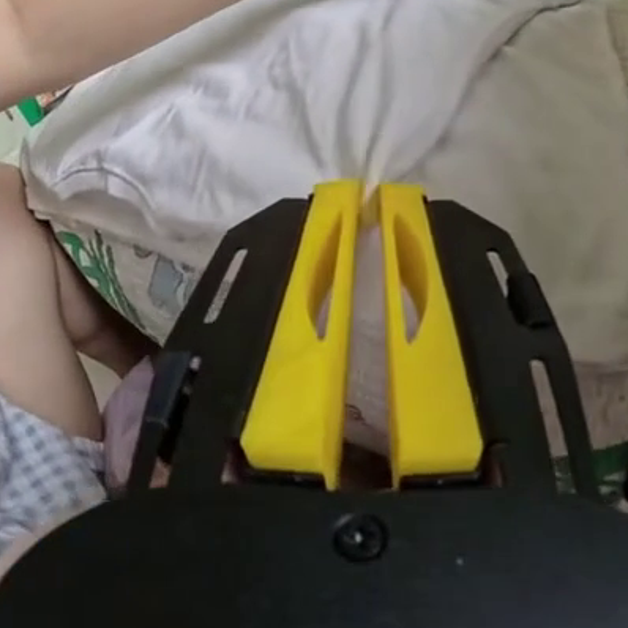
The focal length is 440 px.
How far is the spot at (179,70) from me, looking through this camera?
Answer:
From the lens, the spot at (179,70) is about 35.7 centimeters away.
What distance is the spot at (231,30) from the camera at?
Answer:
The estimated depth of the spot at (231,30) from the camera is 34.7 centimeters.
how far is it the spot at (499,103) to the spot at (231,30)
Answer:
In the real scene, the spot at (499,103) and the spot at (231,30) are separated by 27.2 centimeters, point to point.
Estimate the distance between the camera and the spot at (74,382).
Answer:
Along the camera's viewing axis, the spot at (74,382) is 55.7 centimeters out.
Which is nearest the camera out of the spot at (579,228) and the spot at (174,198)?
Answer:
Between the spot at (579,228) and the spot at (174,198), the one closer to the camera is the spot at (579,228).
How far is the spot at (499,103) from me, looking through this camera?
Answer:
The spot at (499,103) sits 20.2 centimeters from the camera.
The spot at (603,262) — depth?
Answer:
The distance from the camera to the spot at (603,262) is 15.0 centimeters.
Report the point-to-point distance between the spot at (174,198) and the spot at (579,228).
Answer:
The straight-line distance between the spot at (174,198) and the spot at (579,228) is 24.2 centimeters.
